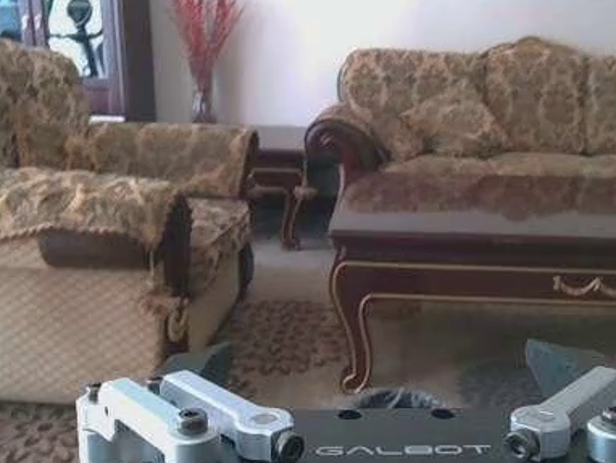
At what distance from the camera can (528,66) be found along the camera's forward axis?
3.20 m

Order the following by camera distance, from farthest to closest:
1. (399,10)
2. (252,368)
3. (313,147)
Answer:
(399,10), (313,147), (252,368)

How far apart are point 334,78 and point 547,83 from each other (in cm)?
116.9

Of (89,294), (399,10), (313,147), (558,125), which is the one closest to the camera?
(89,294)

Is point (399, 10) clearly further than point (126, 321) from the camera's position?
Yes

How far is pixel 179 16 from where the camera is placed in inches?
133.33

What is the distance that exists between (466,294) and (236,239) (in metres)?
0.75

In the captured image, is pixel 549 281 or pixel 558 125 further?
pixel 558 125

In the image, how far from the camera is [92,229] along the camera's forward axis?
1416mm

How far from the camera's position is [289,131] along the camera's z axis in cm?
342.0

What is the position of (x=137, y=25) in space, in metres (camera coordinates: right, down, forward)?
(-0.922, -1.124, 3.469)

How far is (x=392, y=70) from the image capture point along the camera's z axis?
3267 millimetres

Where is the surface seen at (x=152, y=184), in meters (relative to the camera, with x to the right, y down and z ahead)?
(-0.353, -0.108, 1.470)

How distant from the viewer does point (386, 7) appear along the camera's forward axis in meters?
3.46

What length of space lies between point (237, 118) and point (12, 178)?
2297 millimetres

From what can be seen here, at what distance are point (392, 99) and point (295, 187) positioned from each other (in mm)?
754

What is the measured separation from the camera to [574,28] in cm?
334.5

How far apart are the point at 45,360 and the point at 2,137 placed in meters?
0.66

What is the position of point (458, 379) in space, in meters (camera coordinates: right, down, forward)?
(0.459, 0.451, 1.920)

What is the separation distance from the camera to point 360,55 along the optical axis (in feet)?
10.84

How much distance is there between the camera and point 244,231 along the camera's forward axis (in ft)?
7.10

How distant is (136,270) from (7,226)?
0.29 meters

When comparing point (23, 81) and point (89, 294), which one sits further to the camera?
point (23, 81)
